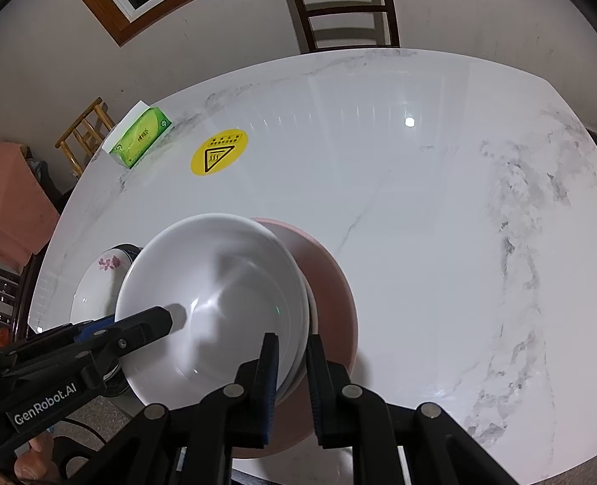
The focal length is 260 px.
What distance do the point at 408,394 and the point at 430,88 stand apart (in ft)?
1.377

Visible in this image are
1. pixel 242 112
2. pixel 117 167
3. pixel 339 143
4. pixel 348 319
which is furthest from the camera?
pixel 117 167

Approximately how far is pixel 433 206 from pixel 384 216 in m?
0.053

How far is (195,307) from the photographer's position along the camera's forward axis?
16.7 cm

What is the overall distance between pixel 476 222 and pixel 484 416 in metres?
0.177

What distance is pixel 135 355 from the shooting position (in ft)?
0.406

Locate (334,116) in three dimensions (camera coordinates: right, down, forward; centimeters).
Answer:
(5.1, -17.8, 32.9)

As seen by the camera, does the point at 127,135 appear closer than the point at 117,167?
Yes

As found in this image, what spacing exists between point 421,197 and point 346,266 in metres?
0.106

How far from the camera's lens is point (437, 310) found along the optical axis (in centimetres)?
18.6

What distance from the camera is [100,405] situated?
0.829 metres

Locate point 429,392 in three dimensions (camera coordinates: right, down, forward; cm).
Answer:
(10.5, 11.3, 15.7)

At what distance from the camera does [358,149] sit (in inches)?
11.32

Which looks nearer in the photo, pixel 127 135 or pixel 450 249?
pixel 450 249

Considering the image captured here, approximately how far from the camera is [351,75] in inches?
14.97

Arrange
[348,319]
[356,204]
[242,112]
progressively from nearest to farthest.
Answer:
1. [348,319]
2. [356,204]
3. [242,112]

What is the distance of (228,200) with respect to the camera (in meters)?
0.303

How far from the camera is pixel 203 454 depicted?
1.71 inches

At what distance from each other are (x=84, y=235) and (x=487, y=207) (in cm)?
66.3

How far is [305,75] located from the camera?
41.4cm

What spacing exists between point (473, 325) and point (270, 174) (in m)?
0.267

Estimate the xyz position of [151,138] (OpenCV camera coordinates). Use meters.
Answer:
(-0.302, -0.228, 0.447)

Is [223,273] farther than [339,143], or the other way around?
[339,143]
